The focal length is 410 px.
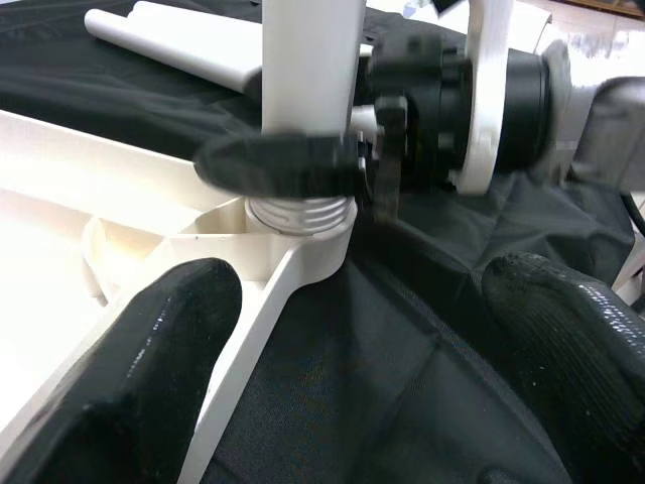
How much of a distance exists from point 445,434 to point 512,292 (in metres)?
0.11

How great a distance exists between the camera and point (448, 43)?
14.2cm

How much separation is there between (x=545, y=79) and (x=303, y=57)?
87 millimetres

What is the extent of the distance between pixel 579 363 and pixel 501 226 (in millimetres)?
238

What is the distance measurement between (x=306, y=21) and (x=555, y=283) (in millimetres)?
119

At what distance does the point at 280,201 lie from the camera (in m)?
0.19

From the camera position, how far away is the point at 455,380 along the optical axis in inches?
7.42

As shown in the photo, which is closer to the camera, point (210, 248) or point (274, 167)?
point (274, 167)

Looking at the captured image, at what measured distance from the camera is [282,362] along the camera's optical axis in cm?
18.8

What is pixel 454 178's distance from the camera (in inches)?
6.26

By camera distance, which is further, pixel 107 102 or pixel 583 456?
pixel 107 102

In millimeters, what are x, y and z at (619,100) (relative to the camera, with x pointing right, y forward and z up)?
(97, 137, 48)

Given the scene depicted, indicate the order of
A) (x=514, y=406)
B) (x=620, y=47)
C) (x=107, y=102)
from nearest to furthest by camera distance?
(x=620, y=47) → (x=514, y=406) → (x=107, y=102)

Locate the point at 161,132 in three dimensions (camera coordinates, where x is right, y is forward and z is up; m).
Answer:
(-0.130, 0.318, 0.086)

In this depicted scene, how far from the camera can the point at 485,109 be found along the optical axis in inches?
5.44

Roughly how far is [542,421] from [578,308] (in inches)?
0.95

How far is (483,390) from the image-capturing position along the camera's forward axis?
7.32 inches

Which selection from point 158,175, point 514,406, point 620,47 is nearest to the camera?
point 620,47

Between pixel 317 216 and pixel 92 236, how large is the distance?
12.0cm

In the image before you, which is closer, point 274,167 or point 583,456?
point 583,456

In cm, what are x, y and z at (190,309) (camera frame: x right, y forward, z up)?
(-2.5, 7.5, -1.2)

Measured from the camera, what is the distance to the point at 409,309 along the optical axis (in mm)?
219

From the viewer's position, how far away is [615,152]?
146 mm
